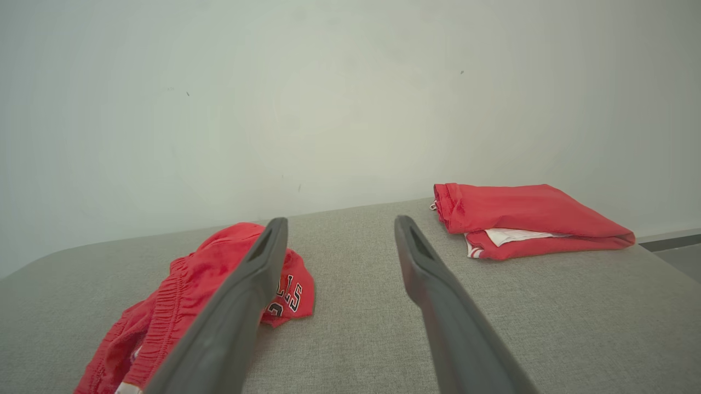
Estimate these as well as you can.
Give me the range from the camera to the surface at 461,201. Tell me briefly. -> The surface at 461,201 sits about 37.1 centimetres away.
whats closer to the camera the surface at 126,337 or the surface at 475,151
Tell me briefly. -> The surface at 126,337 is nearer.
Which object has the greater depth, the surface at 135,231 or the surface at 620,315? Tell me briefly. -> The surface at 135,231 is the farther one.
How far into the scene is the surface at 572,168, counting from the camera? Tell me briefly. -> Depth: 61.7 centimetres.
Work out how far the surface at 211,224 is from the camera's viewpoint. Tell me briefly. -> It's roughly 68.9 centimetres from the lens.
So how far is the surface at 572,168 from the surface at 211,224? Tell me briefly. -> My estimate is 90.0 centimetres.
In the actual world, the surface at 461,201 is how far from the surface at 620,315? Tell me briefly. -> Somewhere around 20.1 centimetres.
